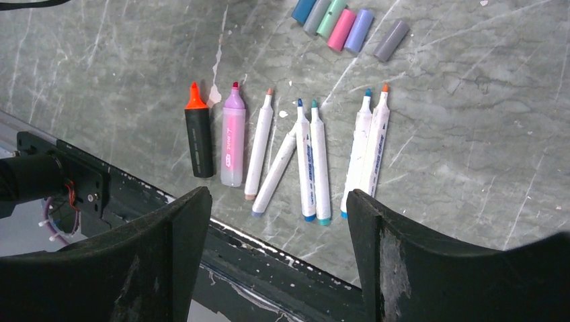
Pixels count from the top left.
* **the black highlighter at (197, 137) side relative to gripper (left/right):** left
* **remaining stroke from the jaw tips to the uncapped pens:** 85 mm
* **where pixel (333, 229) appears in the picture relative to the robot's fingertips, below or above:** below
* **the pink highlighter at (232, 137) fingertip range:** 150 mm
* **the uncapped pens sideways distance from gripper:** right 26 mm
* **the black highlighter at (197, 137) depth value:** 301 mm
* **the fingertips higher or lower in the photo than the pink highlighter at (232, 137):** lower
